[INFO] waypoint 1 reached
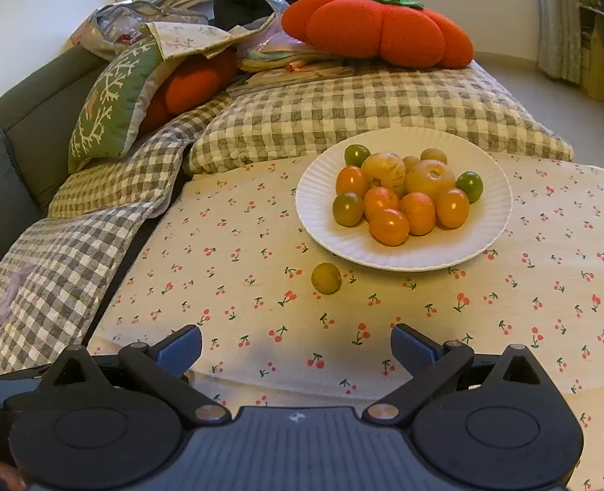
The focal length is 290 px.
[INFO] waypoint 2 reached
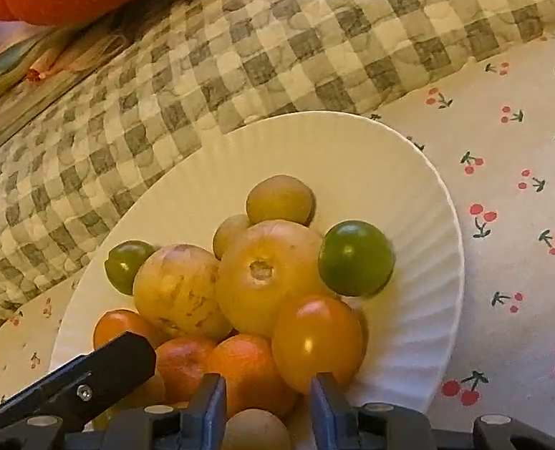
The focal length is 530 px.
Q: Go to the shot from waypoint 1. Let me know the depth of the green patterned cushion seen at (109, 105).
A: 42 cm
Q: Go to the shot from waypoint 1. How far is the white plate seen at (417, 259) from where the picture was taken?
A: 21 cm
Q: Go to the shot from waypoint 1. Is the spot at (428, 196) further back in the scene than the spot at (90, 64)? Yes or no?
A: no
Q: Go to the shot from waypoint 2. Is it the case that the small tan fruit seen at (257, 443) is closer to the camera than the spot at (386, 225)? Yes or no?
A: yes
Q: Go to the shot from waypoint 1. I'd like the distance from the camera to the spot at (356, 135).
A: 37 cm
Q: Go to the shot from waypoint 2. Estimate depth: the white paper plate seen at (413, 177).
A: 20 cm
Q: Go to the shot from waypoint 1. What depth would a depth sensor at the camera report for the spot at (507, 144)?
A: 31 cm
